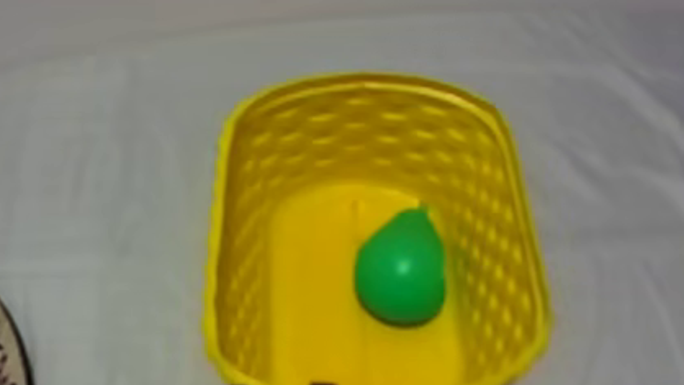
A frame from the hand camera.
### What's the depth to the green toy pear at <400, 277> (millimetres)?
I'd estimate 392 millimetres.

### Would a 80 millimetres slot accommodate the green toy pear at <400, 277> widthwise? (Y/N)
Y

